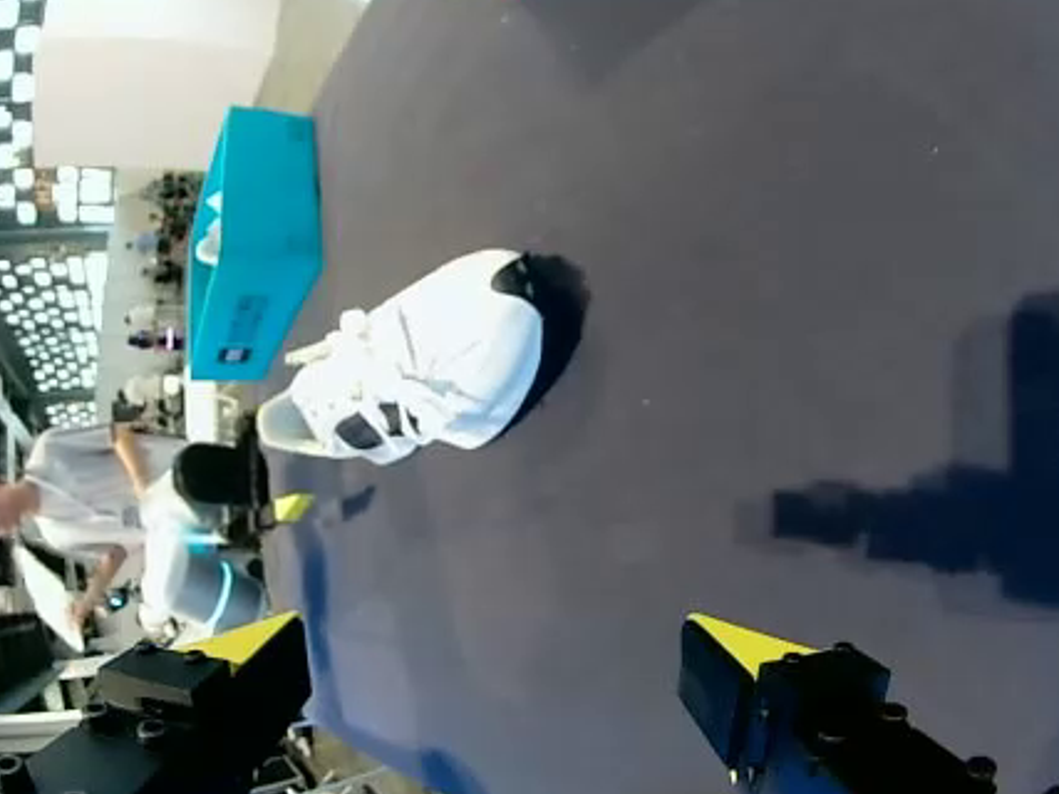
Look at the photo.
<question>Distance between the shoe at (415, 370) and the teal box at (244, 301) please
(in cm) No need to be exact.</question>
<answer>I'd say 45 cm.</answer>
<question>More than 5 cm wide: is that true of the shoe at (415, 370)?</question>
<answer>yes</answer>
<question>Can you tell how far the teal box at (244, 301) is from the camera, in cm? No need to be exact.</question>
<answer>Looks like 63 cm.</answer>
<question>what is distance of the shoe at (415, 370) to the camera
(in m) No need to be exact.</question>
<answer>Close to 0.31 m.</answer>
